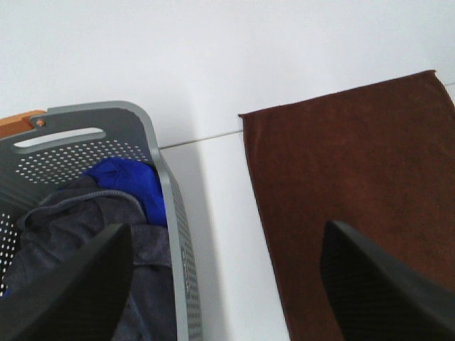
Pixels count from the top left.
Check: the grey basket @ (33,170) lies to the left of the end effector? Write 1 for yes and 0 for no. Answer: 1
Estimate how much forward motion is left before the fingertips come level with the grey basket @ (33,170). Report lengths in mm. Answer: 341 mm
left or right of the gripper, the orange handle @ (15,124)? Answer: left
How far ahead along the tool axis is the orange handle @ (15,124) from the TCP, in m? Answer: 0.285 m
